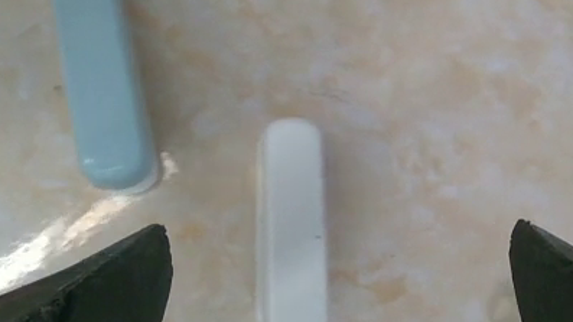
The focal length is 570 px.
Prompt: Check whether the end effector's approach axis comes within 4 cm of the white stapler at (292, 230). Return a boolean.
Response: False

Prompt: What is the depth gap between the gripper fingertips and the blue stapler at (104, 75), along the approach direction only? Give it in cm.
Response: 10.3 cm

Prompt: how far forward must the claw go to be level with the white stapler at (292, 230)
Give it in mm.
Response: 60 mm

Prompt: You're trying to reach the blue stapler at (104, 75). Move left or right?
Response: Left

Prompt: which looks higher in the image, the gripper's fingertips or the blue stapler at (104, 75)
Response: The blue stapler at (104, 75)

